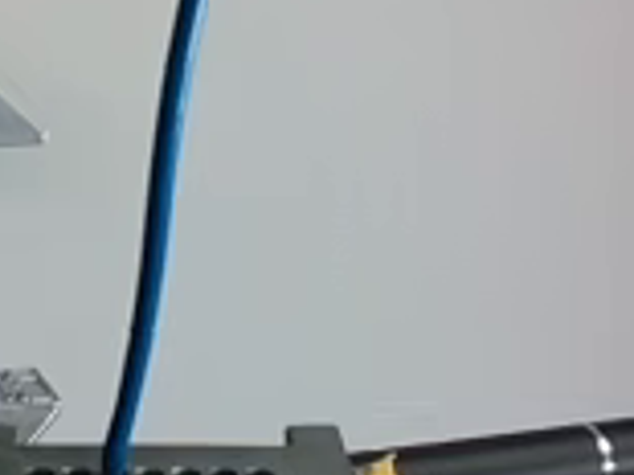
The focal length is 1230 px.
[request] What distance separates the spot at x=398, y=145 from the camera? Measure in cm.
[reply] 46.3cm
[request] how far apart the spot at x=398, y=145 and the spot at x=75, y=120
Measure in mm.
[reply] 121mm
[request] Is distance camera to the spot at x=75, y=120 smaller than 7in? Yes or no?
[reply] No
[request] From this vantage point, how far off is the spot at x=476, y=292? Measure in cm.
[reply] 48.7cm
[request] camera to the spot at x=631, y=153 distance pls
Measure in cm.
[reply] 50.4cm
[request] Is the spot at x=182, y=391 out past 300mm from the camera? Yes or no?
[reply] Yes
